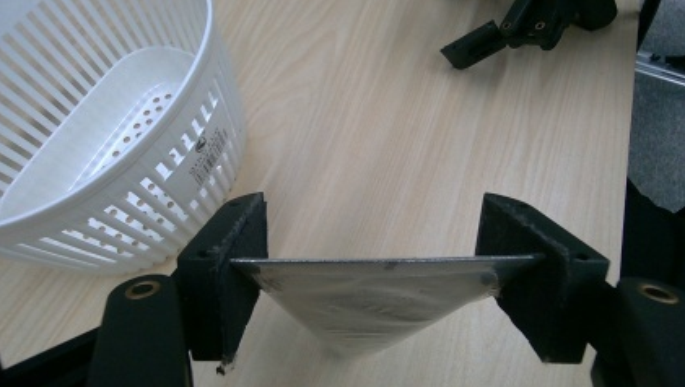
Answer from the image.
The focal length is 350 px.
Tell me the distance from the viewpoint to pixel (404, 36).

28.9 cm

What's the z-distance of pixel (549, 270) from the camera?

7.1 cm

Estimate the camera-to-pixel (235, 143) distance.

20.4 cm

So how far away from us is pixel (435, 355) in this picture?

19.3 cm

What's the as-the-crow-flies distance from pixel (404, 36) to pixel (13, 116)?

26.2 cm

